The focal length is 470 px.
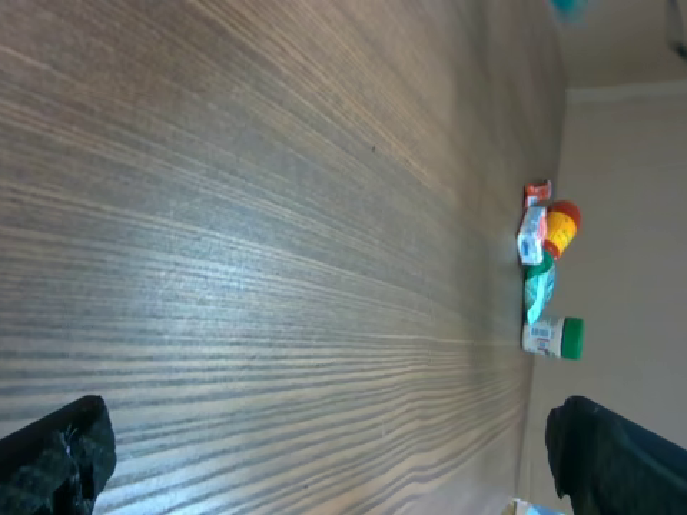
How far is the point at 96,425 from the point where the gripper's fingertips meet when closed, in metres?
0.047

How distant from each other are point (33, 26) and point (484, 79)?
0.424 m

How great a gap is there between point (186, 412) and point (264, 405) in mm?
48

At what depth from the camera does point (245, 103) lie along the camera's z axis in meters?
0.196

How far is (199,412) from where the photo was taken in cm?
18.9

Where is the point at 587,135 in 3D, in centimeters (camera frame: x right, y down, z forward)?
(46.9, -23.6, 89.4)

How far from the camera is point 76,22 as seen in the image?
13.6cm

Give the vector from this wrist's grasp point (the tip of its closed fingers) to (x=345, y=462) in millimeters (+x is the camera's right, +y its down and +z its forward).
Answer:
(3, 98, 202)

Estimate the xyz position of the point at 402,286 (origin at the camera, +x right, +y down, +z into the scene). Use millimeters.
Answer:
(44, 22, 345)

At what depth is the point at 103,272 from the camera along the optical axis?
0.149m

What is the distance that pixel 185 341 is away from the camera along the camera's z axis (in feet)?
0.590

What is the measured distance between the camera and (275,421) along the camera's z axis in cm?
23.2

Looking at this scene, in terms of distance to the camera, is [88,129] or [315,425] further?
[315,425]

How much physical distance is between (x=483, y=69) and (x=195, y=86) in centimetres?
36.4

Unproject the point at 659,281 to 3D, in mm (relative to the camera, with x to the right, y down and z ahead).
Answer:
(543, 41, 799)

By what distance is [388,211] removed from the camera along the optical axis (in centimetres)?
31.6

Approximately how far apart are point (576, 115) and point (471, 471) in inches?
27.73

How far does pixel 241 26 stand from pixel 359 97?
97mm

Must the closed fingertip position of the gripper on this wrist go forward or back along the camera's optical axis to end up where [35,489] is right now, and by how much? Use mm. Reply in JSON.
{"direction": "back", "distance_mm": 22}

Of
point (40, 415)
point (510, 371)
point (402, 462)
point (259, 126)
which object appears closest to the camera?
point (40, 415)

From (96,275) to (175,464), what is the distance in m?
0.084

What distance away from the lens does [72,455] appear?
0.082 m

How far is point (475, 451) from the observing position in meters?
0.575

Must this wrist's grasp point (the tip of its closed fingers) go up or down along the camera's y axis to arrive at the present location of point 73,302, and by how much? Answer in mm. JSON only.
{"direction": "up", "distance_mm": 20}

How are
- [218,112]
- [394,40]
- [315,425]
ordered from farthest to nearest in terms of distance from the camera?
[394,40] → [315,425] → [218,112]

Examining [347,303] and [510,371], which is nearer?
[347,303]
